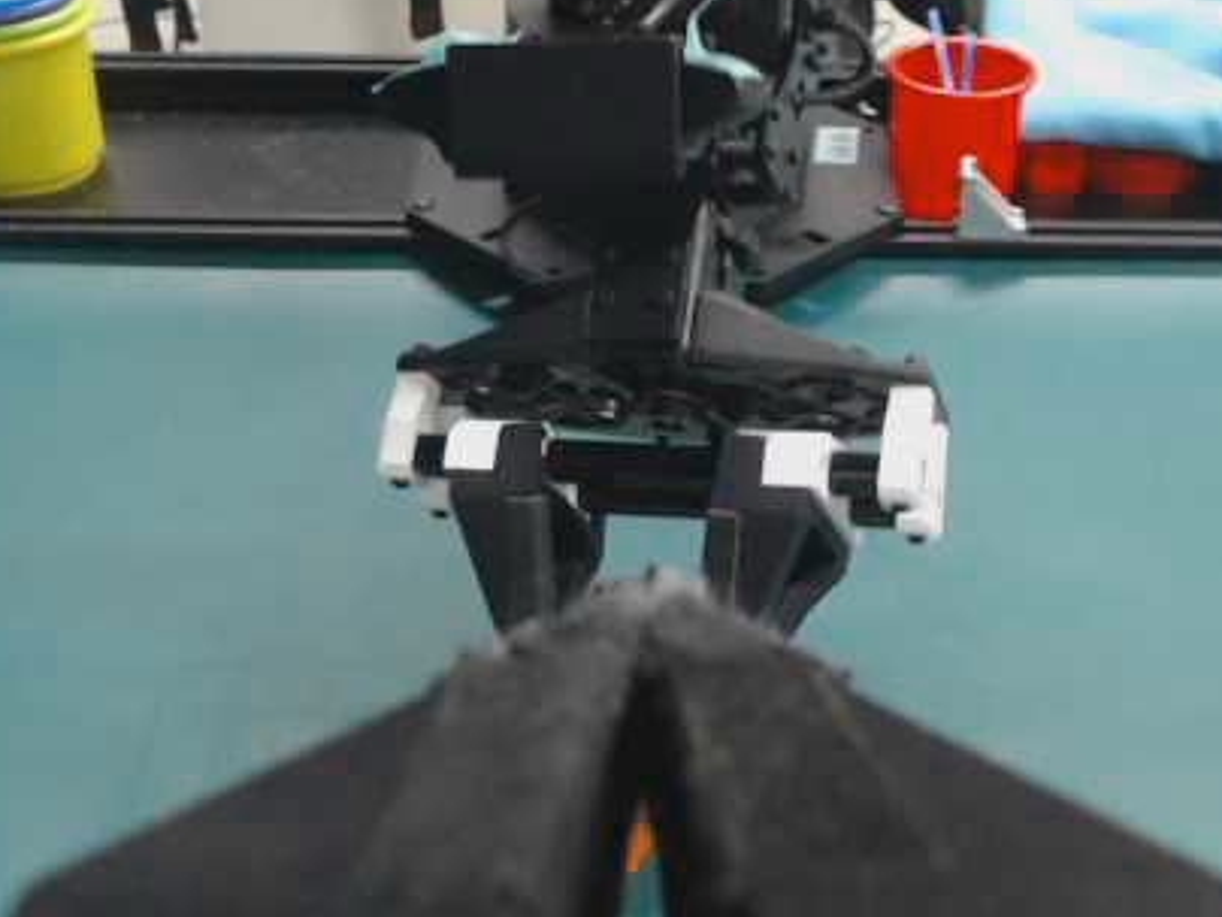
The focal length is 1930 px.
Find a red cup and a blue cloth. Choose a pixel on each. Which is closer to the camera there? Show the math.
Red cup: at (960, 122), depth ≈ 79.4 cm
Blue cloth: at (1153, 34), depth ≈ 90.4 cm
Depths: 79.4 < 90.4
Answer: red cup
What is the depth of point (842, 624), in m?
0.59
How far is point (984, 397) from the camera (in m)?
0.70
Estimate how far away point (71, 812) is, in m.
0.53
